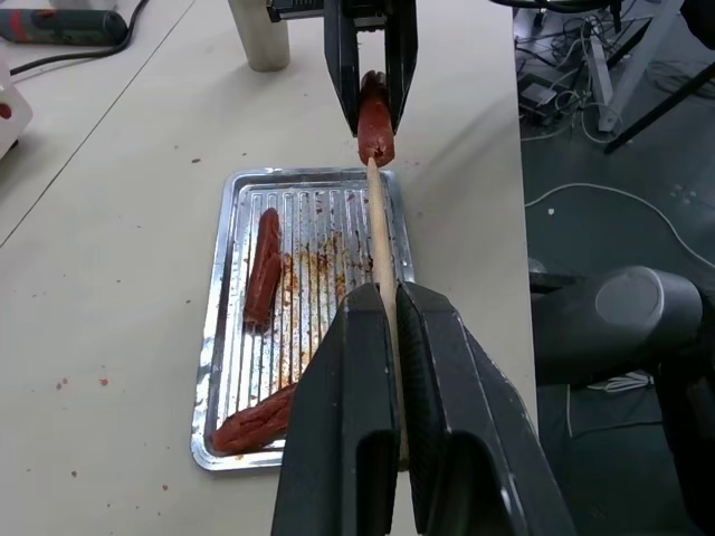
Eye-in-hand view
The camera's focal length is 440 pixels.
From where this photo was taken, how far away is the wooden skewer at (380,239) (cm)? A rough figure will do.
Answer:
12 centimetres
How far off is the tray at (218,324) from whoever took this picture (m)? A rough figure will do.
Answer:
0.28 metres
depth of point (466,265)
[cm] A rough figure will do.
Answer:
31 centimetres
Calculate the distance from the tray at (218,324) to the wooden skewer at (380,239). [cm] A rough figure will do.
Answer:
19 centimetres
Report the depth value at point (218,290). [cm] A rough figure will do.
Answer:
30 centimetres
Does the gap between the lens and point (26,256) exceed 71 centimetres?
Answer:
No
